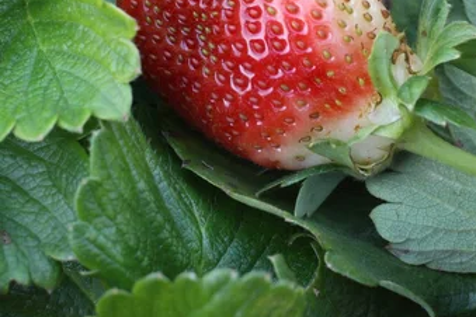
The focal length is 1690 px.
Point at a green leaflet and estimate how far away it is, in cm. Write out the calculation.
Position in the image: (167, 215)
Edges: (83, 187), (308, 265)
Size in the image = √((308 − 83)² + (265 − 187)²) = 238 px
True size ≈ 3.0 cm
Depth = focal length × true size ÷ size in the image = 1690 × 3.0 ÷ 238 = 21.3 cm
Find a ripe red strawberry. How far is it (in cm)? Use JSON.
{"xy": [261, 42], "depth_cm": 21.5}
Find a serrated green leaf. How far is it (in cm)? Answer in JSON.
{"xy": [344, 233], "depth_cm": 22.2}
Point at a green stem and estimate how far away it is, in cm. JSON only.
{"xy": [465, 160], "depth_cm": 21.8}
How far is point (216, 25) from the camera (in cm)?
21.7
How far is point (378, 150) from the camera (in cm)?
21.8
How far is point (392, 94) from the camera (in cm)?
21.3
